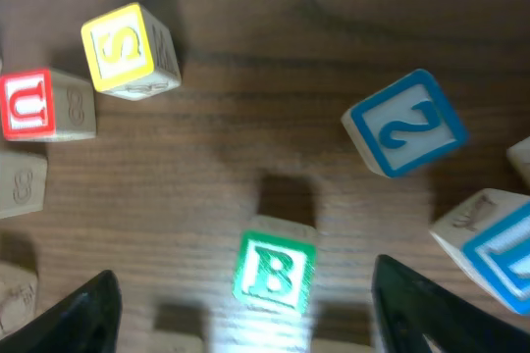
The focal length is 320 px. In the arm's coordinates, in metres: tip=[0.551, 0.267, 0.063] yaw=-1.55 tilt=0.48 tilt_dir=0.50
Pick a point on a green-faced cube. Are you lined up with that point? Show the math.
Green-faced cube: pixel (275, 260)
Spot straight below the gripper: (255, 262)
Gap right in the image ≈ 0.008 m
Gap up in the image ≈ 0.002 m
Image right, in the arm's axes = (cos(yaw), sin(yaw)) = (cos(-1.55), sin(-1.55)) = (0.021, -1.000)
Image up, in the arm's axes = (-sin(yaw), cos(yaw)) = (1.000, 0.021)
Move = gap right × image right + gap up × image up = 0.008 × (0.021, -1.000) + 0.002 × (1.000, 0.021) = (0.002, -0.008) m
Goal = tip + move = (0.551, 0.267) + (0.002, -0.008) = (0.553, 0.259) m
Distance to move = √(0.002² + (-0.008)²) = 0.008 m
Lined up (within 0.02 m)? 0.008 < 0.02, so yes
